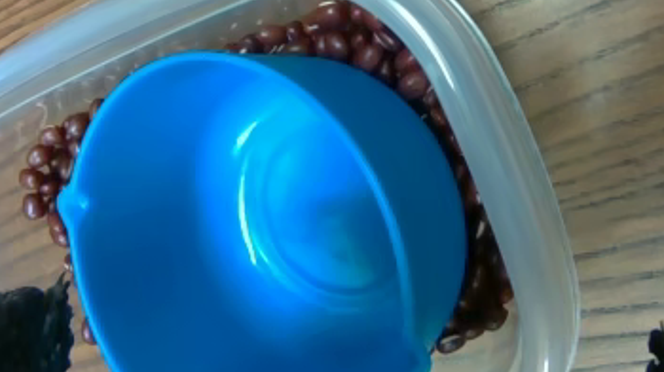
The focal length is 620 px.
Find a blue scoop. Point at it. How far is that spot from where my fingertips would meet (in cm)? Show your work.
Where the fingertips would meet: at (371, 322), depth ≈ 9.5 cm
Blue scoop: at (260, 204), depth ≈ 16.9 cm
Forward = object depth - fingertip depth = 16.9 - 9.5 = 7.4 cm
Right of the fingertips ≈ -3.0 cm
Down from the fingertips ≈ -0.5 cm
Distance = √(forward² + right² + down²) = √(7.4² + (-3.0)² + (-0.5)²) = 8.0 cm
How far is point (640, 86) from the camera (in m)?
0.162
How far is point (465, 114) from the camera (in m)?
0.102
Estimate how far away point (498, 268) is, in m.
0.138
